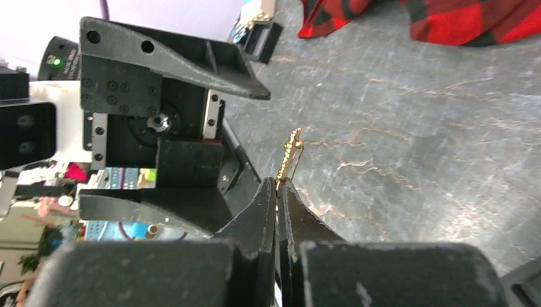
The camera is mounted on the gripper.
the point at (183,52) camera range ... 21.2 centimetres
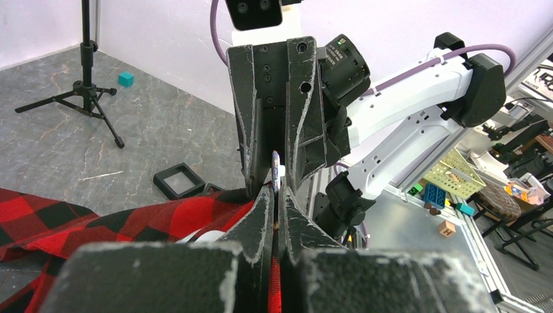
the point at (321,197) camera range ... 69.1 centimetres
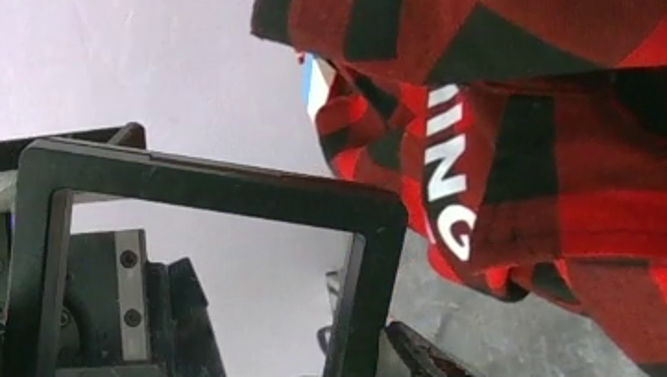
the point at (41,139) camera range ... 13.7 centimetres
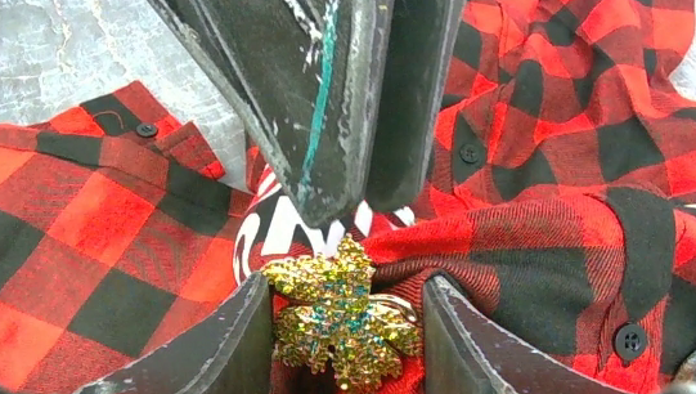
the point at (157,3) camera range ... 11.3 centimetres
